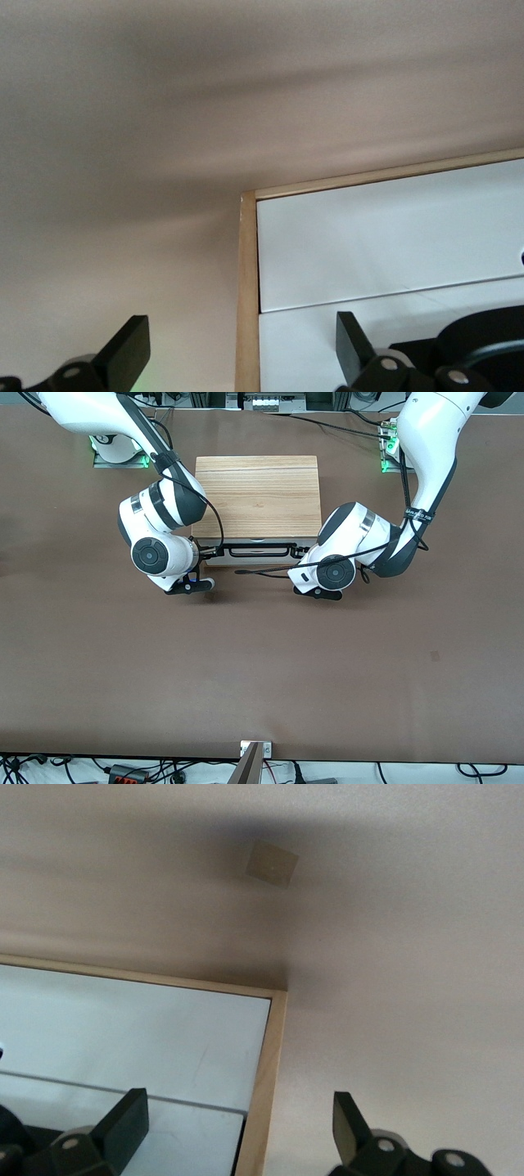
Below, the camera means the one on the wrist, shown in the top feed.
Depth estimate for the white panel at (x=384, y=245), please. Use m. 0.194
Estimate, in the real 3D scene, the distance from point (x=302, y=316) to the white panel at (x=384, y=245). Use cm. 6.9
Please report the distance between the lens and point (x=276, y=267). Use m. 0.194
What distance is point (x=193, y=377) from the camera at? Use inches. 17.8
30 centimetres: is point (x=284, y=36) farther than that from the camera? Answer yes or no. No
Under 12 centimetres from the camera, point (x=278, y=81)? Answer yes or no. No
